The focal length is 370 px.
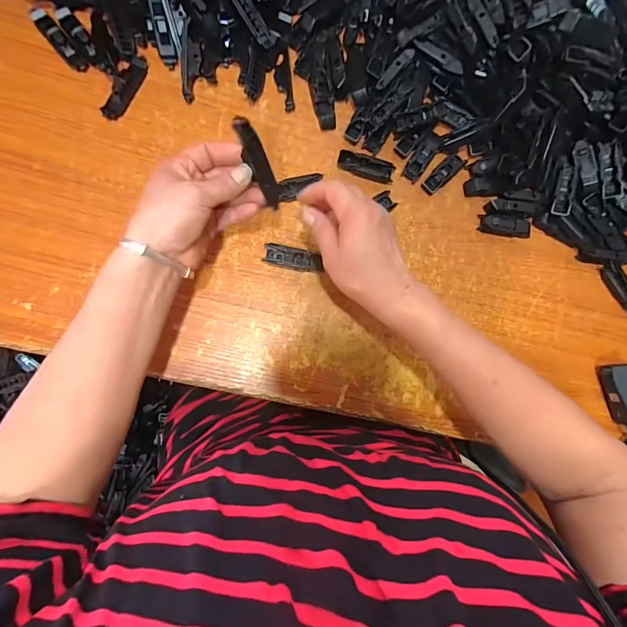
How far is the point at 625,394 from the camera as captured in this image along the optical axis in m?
0.398

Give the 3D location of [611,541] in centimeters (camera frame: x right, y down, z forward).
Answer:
(18.4, 14.1, 21.9)

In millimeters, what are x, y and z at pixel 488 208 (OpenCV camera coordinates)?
(214, -128, 441)

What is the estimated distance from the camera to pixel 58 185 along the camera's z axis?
390mm

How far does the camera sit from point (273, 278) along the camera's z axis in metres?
0.407

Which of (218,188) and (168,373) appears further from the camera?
(168,373)

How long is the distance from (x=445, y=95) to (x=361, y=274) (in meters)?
0.295

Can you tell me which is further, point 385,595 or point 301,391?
point 301,391

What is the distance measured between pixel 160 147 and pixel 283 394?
0.986 feet

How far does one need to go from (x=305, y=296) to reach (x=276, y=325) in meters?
0.045

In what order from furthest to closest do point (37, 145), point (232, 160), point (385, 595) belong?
point (37, 145), point (232, 160), point (385, 595)

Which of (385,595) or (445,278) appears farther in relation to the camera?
(445,278)

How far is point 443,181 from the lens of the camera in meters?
0.439

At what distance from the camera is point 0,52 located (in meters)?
0.397

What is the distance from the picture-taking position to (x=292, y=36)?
1.422 feet

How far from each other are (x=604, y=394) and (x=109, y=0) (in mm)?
711

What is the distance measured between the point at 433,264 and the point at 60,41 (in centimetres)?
46.7

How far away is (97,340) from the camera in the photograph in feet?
0.931

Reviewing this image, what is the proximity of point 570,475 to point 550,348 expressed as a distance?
0.205 metres

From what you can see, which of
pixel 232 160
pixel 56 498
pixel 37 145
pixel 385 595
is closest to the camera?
pixel 385 595

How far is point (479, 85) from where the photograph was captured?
1.396 ft

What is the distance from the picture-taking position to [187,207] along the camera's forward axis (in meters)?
0.298

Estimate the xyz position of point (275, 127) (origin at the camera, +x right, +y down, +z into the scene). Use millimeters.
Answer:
(-44, -214, 427)
